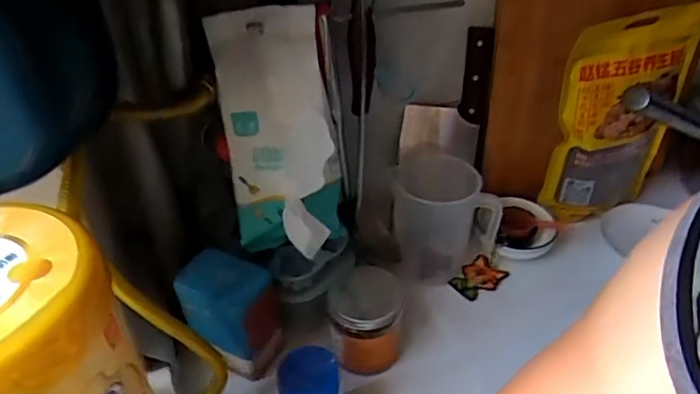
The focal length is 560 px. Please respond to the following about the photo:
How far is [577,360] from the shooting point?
294mm

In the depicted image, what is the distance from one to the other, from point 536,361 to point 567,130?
0.485 m

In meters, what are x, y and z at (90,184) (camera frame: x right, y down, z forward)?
(-0.247, -0.012, 0.532)

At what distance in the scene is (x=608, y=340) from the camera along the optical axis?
279 mm

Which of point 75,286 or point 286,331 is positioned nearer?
point 75,286

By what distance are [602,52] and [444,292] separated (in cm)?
35.6

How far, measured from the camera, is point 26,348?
0.247 metres

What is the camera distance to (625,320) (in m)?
0.275

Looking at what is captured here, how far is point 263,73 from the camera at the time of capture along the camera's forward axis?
0.518 meters

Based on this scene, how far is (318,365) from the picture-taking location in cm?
50.4

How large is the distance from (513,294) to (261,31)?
46.3 cm

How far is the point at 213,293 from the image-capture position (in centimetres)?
56.1

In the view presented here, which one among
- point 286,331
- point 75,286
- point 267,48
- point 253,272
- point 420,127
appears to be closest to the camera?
point 75,286

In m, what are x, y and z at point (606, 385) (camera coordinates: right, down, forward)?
(0.126, 0.092, 0.273)

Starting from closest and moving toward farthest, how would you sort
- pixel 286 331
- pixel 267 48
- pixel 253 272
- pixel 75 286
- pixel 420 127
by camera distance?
pixel 75 286
pixel 267 48
pixel 253 272
pixel 286 331
pixel 420 127

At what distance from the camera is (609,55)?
685 mm

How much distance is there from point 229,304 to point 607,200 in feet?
1.848

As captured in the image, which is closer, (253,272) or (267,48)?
(267,48)

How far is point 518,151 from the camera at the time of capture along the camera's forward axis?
31.53 inches

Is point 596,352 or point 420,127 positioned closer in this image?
point 596,352

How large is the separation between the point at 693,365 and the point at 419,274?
1.704 ft

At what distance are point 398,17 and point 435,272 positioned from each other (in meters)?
0.352

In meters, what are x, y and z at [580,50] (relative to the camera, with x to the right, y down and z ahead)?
(0.275, -0.174, 0.665)
